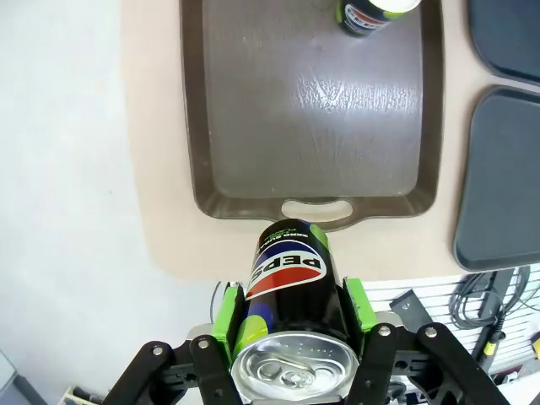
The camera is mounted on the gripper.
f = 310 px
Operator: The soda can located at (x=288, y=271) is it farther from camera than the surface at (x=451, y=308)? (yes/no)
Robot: No.
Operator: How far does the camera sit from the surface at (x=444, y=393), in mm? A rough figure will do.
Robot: 86
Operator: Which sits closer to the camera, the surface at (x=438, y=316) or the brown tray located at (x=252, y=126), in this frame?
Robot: brown tray located at (x=252, y=126)
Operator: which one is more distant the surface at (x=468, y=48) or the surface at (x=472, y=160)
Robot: surface at (x=472, y=160)
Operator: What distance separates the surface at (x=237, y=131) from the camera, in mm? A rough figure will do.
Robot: 343
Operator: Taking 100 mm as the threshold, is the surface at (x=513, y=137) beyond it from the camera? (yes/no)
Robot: Yes.
